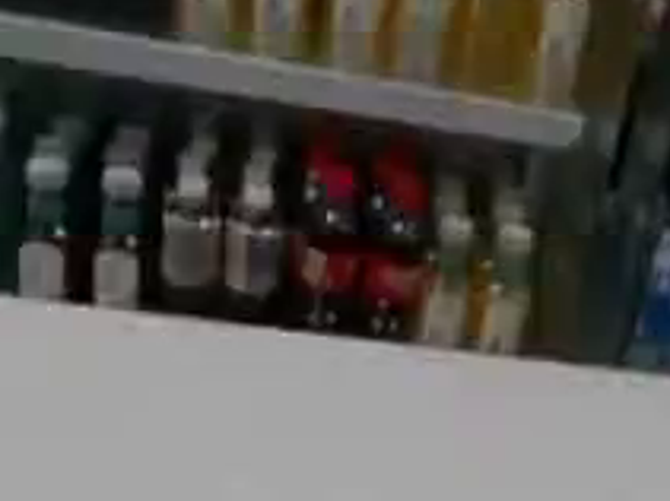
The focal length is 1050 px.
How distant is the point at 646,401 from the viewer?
1.475 feet

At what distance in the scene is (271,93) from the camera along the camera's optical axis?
1129 mm

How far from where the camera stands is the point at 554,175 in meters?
1.197

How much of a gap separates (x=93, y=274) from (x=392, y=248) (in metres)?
0.322

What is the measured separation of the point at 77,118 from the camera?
4.303 feet

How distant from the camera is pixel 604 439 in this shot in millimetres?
416

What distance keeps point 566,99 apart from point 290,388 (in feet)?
2.610

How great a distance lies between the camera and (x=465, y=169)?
1.353m

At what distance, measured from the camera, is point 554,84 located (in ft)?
3.733

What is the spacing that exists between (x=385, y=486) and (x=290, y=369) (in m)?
0.082

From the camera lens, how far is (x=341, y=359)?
1.471ft

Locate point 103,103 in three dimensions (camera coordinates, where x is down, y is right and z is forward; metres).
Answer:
(-0.169, -0.263, 1.351)

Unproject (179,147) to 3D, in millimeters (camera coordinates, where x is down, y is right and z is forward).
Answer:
(-117, -173, 1314)

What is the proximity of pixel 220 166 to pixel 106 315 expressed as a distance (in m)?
0.824

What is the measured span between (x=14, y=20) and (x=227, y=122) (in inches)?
12.91

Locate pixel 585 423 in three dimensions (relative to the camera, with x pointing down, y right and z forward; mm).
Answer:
(72, 104, 424)

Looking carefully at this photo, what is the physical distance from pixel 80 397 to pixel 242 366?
64 millimetres

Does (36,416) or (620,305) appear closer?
(36,416)

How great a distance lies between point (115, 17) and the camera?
1121mm

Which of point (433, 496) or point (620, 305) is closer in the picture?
point (433, 496)
